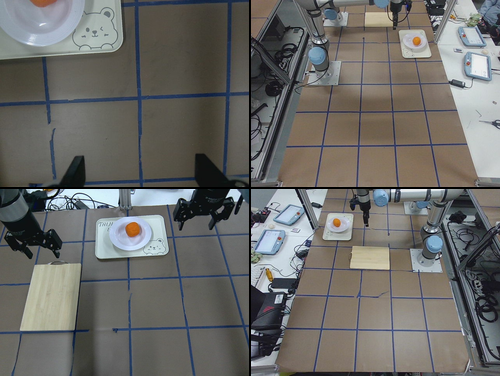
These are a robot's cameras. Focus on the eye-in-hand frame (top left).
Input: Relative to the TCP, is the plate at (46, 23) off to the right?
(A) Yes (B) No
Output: B
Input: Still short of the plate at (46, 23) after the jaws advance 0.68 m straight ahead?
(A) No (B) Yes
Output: A
